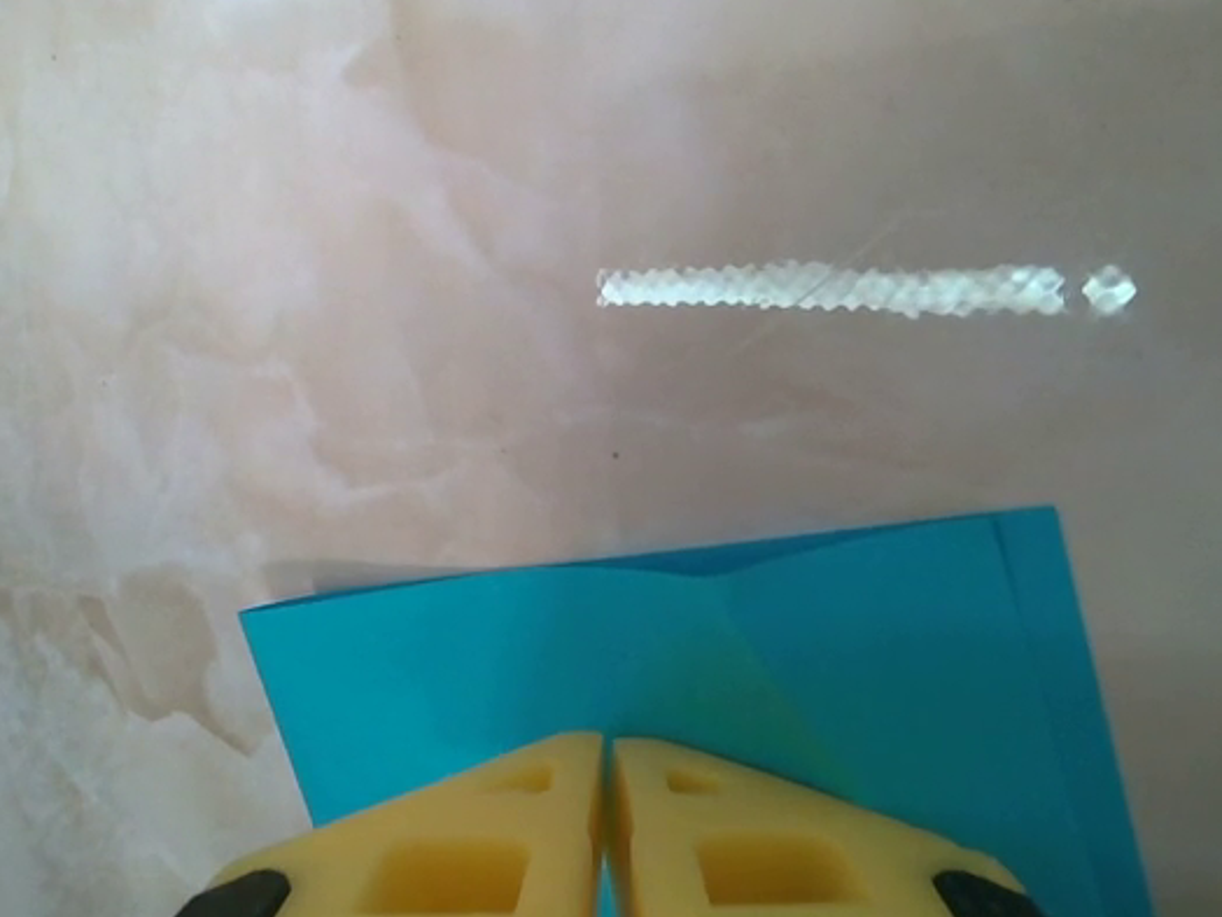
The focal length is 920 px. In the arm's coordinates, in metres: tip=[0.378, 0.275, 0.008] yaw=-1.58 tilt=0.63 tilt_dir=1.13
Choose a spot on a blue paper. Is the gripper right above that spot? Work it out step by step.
Blue paper: pixel (899, 668)
Where the gripper would land: (624, 768)
Offset right in the image ≈ 0.028 m
Offset up in the image ≈ 0.020 m
Image right, in the arm's axes = (cos(yaw), sin(yaw)) = (cos(-1.58), sin(-1.58)) = (-0.009, -1.000)
Image up, in the arm's axes = (-sin(yaw), cos(yaw)) = (1.000, -0.009)
Move = offset right × image right + offset up × image up = 0.028 × (-0.009, -1.000) + 0.020 × (1.000, -0.009) = (0.020, -0.028) m
Goal = tip + move = (0.378, 0.275) + (0.020, -0.028) = (0.398, 0.247) m
Distance to move = √(0.020² + (-0.028)²) = 0.034 m
Lined up (within 0.02 m)? 0.034 ≥ 0.02, so no
